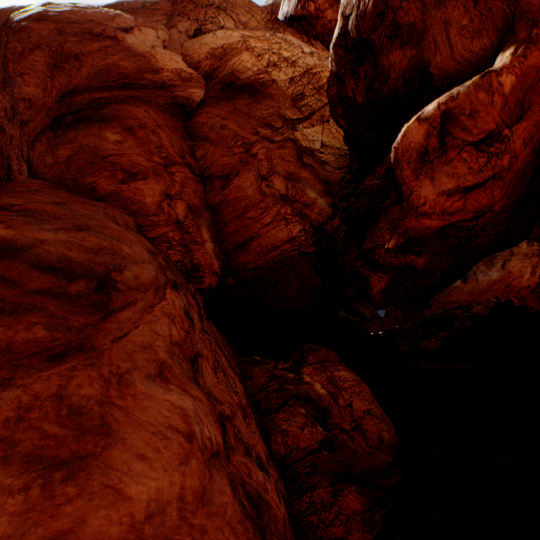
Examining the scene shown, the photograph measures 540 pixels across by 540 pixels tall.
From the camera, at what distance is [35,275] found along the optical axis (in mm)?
8621

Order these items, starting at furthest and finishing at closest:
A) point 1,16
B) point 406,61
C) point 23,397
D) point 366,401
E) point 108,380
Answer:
point 1,16 > point 366,401 > point 406,61 > point 108,380 > point 23,397

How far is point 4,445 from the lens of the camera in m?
6.11

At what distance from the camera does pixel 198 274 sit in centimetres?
1566

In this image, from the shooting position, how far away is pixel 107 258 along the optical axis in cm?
1016

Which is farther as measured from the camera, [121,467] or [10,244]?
[10,244]

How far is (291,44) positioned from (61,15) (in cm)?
1303

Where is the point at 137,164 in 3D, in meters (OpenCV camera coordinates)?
(-5.83, -4.64, 14.49)

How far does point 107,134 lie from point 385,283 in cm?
1351

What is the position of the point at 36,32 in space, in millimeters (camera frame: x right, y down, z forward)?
(-12317, -12532, 17820)

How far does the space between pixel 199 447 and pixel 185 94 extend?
16741mm

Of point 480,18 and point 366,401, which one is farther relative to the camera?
point 366,401

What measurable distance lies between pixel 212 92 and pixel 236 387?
48.7ft

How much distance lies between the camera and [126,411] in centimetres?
738

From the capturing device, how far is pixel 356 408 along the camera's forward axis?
503 inches

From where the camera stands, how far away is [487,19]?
25.5 ft

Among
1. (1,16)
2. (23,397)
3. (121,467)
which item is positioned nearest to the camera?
(121,467)

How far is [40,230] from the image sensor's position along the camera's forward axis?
9.71m

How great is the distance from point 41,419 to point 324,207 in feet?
46.1

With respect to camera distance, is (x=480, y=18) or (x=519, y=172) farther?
(x=519, y=172)

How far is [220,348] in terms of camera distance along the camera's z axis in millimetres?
13541

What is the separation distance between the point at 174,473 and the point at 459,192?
10.2 m

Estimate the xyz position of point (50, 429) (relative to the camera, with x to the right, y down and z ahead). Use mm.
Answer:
(-4460, 3257, 6547)
